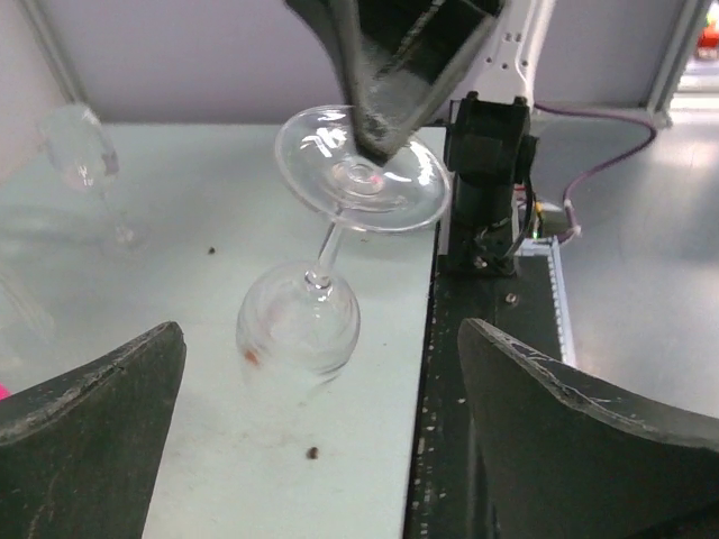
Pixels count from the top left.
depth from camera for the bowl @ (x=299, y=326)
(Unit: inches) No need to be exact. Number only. 9
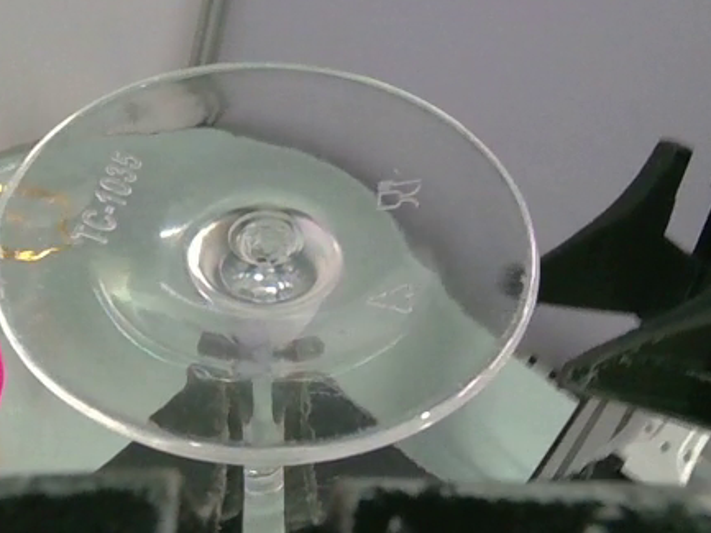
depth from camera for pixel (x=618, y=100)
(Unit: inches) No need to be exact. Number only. 31
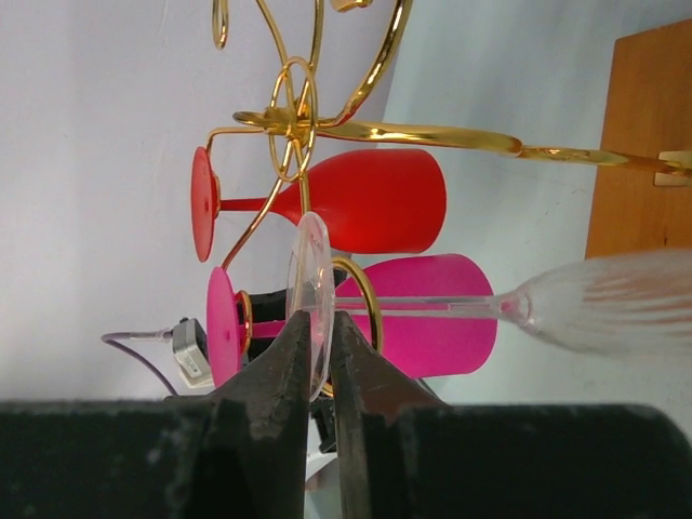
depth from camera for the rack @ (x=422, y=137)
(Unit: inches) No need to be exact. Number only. 9
